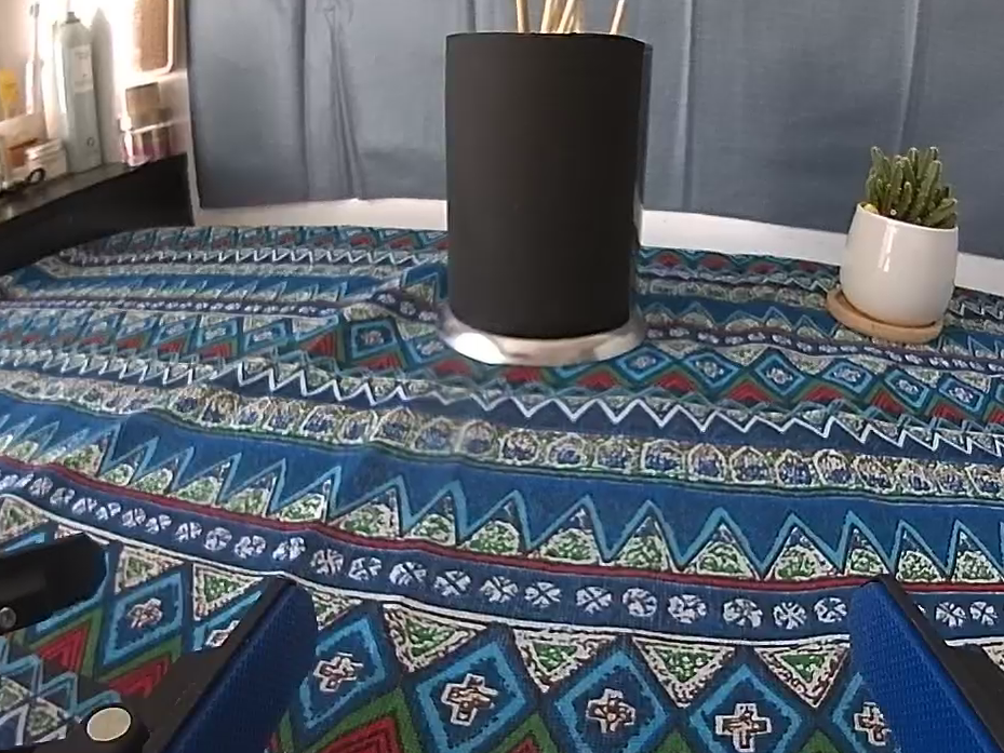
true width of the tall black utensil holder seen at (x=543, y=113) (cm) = 9.7
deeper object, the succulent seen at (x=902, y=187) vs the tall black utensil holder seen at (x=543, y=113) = succulent
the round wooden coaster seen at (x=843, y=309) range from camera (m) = 0.409
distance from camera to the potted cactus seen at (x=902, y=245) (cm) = 36.5
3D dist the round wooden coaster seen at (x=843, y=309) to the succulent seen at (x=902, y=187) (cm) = 9.1
